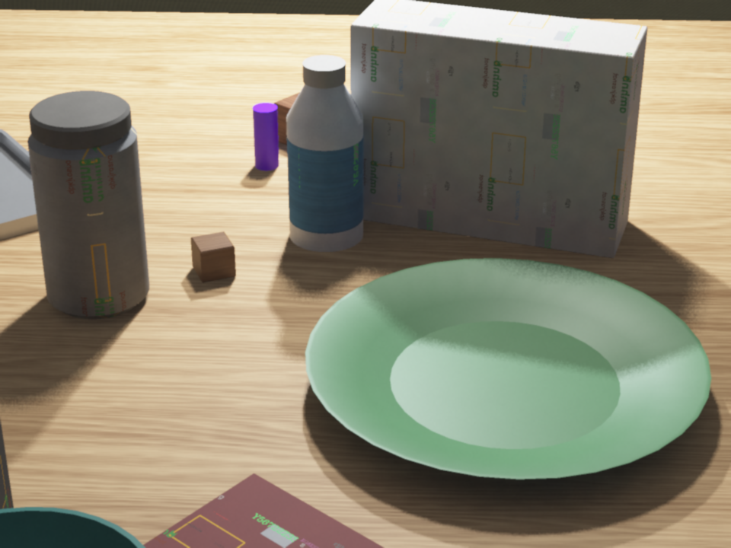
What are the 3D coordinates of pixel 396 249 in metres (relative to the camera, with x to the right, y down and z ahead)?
(0.022, -0.018, 1.059)

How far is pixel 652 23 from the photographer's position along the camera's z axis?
1.475 meters

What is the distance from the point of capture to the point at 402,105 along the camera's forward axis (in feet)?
3.417

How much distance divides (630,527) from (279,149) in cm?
53.2

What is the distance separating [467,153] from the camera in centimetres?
104.3

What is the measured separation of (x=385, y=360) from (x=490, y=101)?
0.215 m

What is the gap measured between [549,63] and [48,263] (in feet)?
1.190

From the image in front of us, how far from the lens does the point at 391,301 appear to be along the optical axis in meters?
0.963

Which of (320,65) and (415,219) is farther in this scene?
(415,219)

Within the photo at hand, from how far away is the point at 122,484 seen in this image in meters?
0.818

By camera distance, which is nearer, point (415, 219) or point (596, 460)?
point (596, 460)

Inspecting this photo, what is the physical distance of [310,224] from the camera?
104.6 centimetres

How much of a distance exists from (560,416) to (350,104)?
28.3 cm

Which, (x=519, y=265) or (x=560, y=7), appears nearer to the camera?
(x=519, y=265)

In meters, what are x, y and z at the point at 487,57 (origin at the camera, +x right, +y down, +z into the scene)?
(0.084, -0.149, 1.003)

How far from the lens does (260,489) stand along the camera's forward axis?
0.777m

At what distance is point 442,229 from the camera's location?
1079 mm

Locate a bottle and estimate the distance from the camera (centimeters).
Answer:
[325,160], 101.9 centimeters

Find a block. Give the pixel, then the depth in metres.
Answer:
(213, 256), 1.008 metres
